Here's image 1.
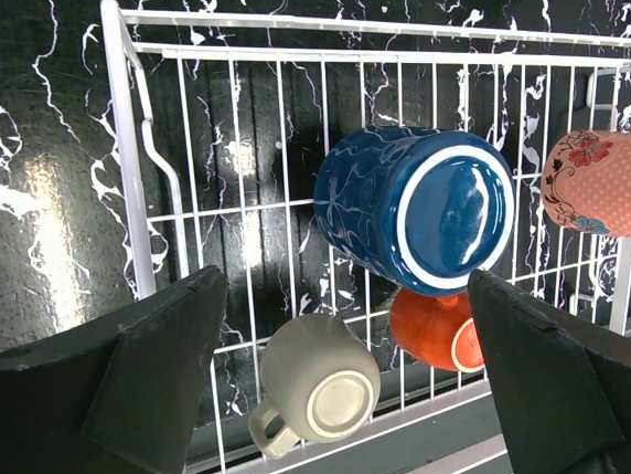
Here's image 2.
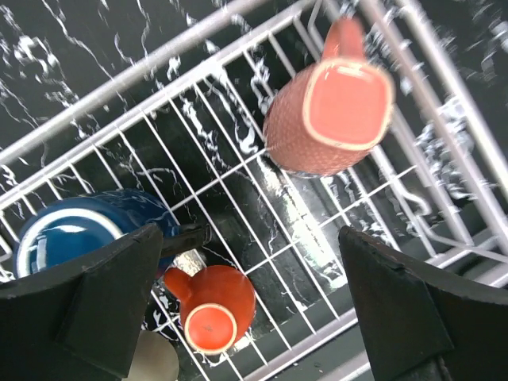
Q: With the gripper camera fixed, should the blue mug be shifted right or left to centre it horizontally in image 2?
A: right
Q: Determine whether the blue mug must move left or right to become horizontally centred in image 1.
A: left
